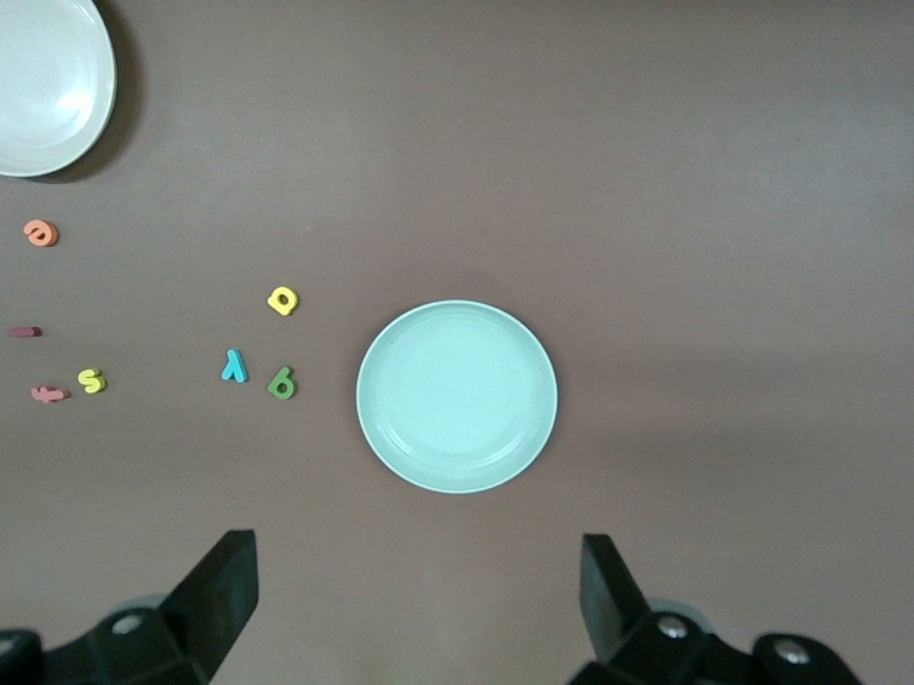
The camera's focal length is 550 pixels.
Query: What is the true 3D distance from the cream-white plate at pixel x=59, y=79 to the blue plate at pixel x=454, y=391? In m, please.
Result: roughly 0.476 metres
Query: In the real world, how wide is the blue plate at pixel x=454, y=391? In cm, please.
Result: roughly 19.6 centimetres
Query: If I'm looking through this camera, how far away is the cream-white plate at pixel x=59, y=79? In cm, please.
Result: roughly 51.2 centimetres
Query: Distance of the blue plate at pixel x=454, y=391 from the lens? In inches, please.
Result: roughly 22.3 inches
